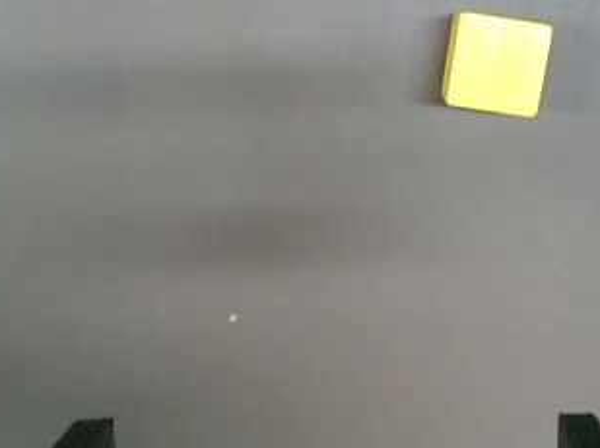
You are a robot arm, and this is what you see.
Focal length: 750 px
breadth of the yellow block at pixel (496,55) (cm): 5.2
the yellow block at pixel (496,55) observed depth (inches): 15.5
